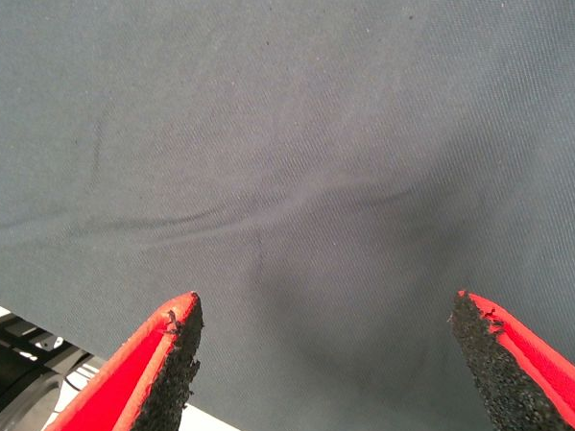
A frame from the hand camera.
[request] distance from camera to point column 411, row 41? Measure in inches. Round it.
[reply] I'd say 5 in.
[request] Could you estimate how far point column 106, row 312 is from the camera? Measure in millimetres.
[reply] Maybe 171 mm.
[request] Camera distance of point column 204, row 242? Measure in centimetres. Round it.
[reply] About 16 cm.
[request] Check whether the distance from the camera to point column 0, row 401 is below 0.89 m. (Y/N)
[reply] Y.
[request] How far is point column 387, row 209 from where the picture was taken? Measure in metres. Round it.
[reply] Somewhere near 0.14 m.
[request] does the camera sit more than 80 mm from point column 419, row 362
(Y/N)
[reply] Y.
